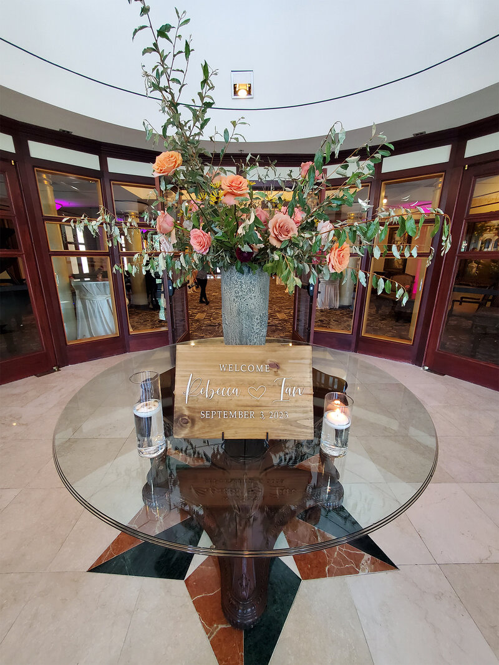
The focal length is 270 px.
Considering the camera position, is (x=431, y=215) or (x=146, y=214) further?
(x=146, y=214)

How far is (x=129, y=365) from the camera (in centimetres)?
190

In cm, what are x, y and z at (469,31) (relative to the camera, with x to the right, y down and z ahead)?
(150, -206, 187)

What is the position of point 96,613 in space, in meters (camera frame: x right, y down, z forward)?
(-0.60, 1.09, 1.06)

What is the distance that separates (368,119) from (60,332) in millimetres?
3873

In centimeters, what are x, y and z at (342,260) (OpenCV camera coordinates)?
(29, -22, 85)

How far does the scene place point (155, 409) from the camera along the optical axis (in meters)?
0.99

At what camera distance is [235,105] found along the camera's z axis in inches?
103

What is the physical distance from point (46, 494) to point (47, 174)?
316cm

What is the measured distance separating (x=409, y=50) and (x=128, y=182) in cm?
299

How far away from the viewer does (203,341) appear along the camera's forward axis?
1.78 metres

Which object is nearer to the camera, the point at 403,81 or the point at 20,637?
the point at 20,637

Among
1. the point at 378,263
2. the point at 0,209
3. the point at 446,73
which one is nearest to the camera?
the point at 446,73

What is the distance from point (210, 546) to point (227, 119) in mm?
3279

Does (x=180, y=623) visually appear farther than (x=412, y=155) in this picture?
No

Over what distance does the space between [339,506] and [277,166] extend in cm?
362

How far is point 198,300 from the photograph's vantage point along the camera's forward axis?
720 cm

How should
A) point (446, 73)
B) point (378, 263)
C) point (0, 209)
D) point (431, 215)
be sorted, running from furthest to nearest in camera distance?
point (378, 263), point (0, 209), point (446, 73), point (431, 215)

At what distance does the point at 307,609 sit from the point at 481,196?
144 inches

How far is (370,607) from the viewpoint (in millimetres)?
1089

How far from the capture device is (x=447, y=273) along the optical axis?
302 cm

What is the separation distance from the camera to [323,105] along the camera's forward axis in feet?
8.38

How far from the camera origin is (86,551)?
1.28 meters
